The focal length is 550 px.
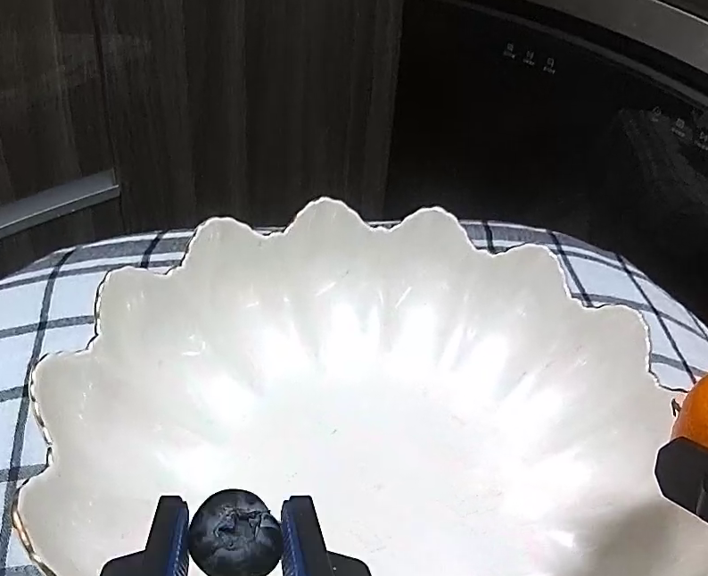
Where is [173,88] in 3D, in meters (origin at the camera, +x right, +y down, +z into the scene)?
(-0.195, -0.236, 0.580)

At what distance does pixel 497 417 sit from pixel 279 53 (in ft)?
1.79

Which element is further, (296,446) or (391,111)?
(391,111)

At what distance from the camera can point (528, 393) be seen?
0.28 meters

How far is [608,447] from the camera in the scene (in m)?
0.25

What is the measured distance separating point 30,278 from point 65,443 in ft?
0.67

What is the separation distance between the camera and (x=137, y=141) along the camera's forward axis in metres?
0.58

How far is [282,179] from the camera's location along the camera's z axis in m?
0.77

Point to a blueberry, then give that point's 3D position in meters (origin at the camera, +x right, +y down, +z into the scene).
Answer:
[237,538], at (-0.024, 0.053, 0.106)

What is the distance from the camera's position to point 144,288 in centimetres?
24.1

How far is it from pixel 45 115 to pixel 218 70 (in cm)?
21.2

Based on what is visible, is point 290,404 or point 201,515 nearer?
point 201,515

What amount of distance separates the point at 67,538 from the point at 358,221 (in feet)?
0.72

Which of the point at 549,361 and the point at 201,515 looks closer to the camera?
the point at 201,515

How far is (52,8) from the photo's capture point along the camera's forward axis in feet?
1.43

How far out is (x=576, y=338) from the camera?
0.28m

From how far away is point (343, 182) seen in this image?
855 mm

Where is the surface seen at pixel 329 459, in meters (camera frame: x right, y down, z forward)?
(-0.010, 0.079, 0.246)

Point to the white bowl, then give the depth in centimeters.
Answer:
(418, 390), 28.9 centimeters
